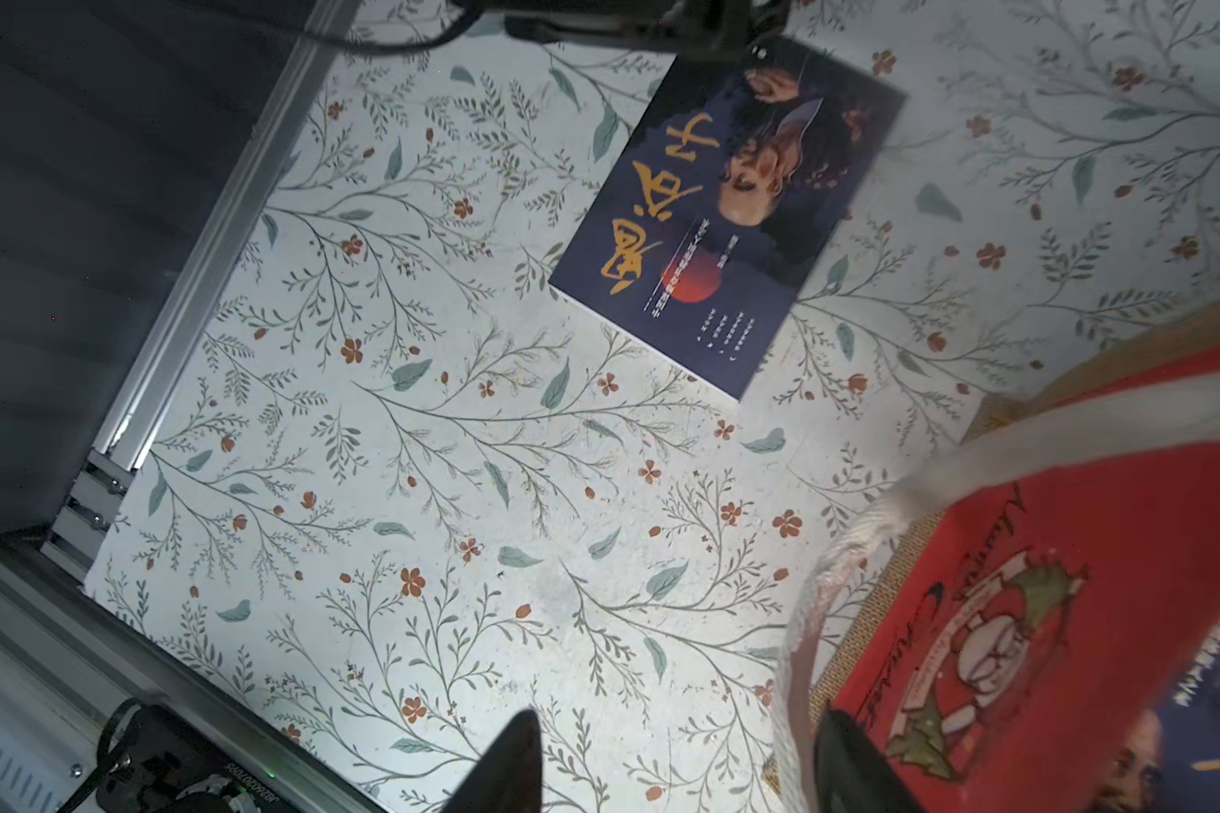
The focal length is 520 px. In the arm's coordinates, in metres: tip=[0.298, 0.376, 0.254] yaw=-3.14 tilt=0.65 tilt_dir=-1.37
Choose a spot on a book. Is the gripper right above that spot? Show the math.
Book: pixel (753, 146)
Going straight down, the gripper lands at: (746, 604)
Gap right in the image ≈ 0.007 m
Gap up in the image ≈ 0.286 m
Image right, in the arm's axes = (cos(yaw), sin(yaw)) = (cos(-3.14), sin(-3.14)) = (-1.000, -0.002)
Image up, in the arm's axes = (-sin(yaw), cos(yaw)) = (0.002, -1.000)
Move = gap right × image right + gap up × image up = 0.007 × (-1.000, -0.002) + 0.286 × (0.002, -1.000) = (-0.006, -0.286) m
Goal = tip + move = (0.298, 0.376) + (-0.006, -0.286) = (0.292, 0.090) m
Distance to move = √((-0.006)² + (-0.286)²) = 0.286 m
Lined up (within 0.02 m)? 0.286 ≥ 0.02, so no
